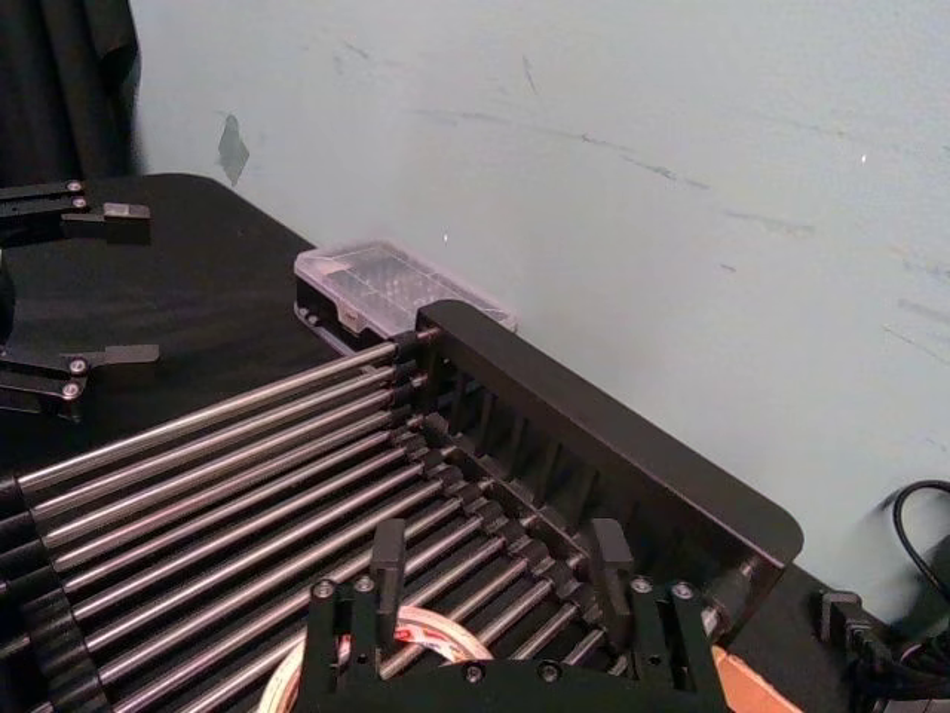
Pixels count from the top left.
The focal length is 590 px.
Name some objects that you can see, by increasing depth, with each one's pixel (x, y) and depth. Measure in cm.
tape roll: [431, 630]; 23.9 cm
metal roller rack: [171, 566]; 25.8 cm
clear plastic organizer box: [379, 288]; 42.6 cm
black curtain: [69, 67]; 74.5 cm

